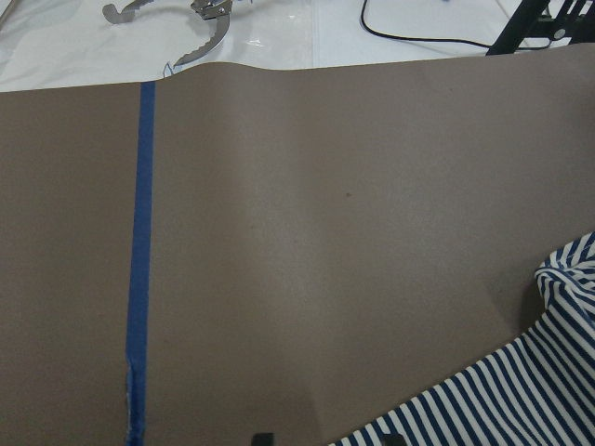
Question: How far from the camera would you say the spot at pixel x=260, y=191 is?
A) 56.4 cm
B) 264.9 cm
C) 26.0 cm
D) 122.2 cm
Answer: C)

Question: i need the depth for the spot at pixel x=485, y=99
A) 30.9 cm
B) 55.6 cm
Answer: A)

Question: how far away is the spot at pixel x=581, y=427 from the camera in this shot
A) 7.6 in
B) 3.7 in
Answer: A)

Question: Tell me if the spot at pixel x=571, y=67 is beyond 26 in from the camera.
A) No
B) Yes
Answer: A)

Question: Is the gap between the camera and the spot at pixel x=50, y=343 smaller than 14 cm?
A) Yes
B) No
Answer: B)

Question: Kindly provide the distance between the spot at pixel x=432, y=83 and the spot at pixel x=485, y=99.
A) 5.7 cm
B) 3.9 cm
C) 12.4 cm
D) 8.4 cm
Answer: B)

